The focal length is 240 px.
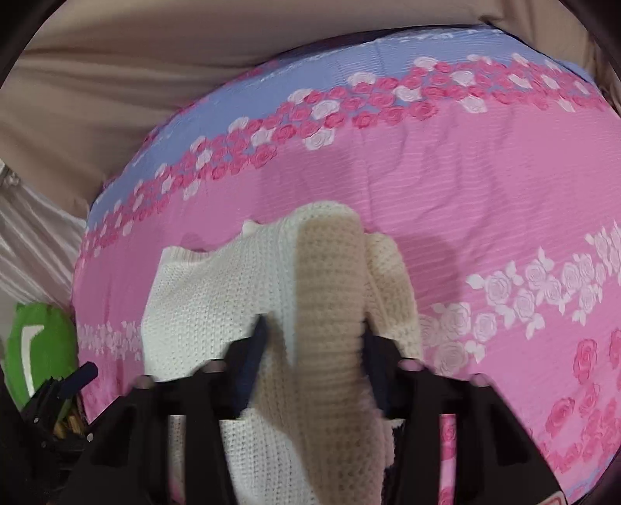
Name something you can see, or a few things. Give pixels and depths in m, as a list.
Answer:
- white knit garment [217,311]: 0.138 m

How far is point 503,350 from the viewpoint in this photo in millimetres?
123

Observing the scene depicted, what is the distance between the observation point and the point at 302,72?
0.311 meters

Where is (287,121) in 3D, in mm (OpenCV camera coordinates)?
(-32, -184, 276)

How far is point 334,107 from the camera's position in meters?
0.254

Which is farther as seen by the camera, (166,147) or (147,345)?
(166,147)

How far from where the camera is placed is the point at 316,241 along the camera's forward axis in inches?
4.40

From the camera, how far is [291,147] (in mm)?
255

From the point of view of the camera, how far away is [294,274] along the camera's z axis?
11.3 cm

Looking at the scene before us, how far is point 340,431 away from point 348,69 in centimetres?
40.2

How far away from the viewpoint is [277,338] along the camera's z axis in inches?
4.42

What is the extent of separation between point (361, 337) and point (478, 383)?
0.054m

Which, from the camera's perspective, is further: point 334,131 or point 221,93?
point 221,93

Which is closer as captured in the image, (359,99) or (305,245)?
(305,245)

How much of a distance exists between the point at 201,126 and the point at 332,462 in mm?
505

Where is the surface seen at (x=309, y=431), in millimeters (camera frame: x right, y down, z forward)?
(-1, 75, 88)

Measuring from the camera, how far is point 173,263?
0.206 m
